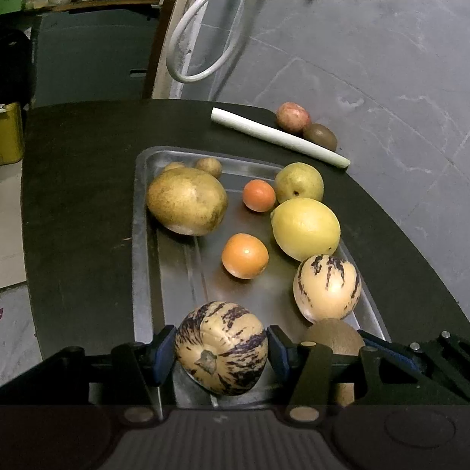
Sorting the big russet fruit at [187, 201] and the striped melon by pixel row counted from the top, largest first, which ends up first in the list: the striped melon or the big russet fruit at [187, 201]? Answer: the striped melon
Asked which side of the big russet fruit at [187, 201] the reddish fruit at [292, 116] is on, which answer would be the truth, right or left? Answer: right
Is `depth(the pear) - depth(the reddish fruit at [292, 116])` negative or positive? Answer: negative
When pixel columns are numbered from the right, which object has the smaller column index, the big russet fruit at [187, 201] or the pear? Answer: the pear
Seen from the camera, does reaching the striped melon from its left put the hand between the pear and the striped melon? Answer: no
